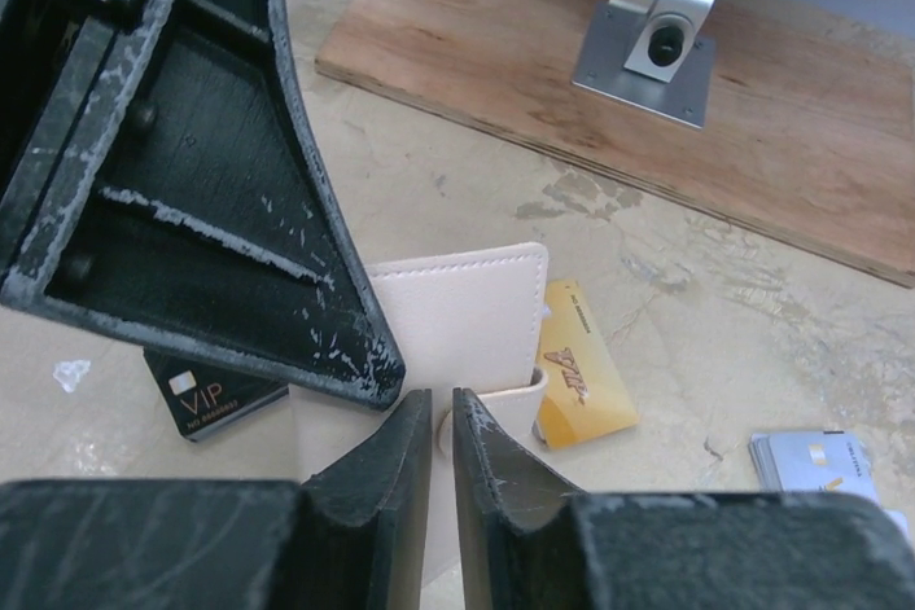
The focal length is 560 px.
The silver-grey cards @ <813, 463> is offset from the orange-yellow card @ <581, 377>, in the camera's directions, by 124 millimetres to the right, 46 millimetres down and 8 millimetres back.
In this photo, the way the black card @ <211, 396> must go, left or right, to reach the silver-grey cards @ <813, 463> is right.
